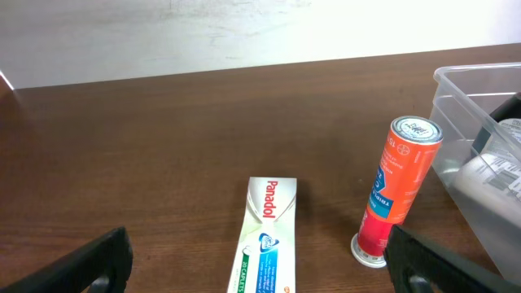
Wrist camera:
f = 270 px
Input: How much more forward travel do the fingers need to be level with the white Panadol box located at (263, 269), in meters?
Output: 0.07 meters
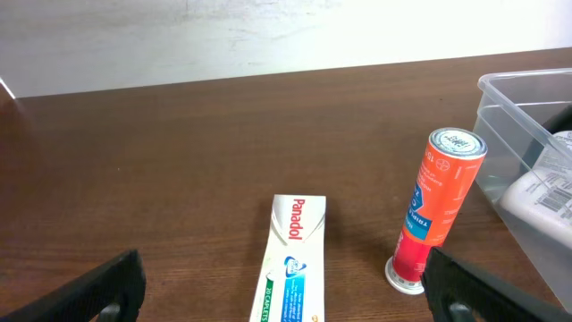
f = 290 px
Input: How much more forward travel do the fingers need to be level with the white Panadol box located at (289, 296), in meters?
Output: 0.07 meters
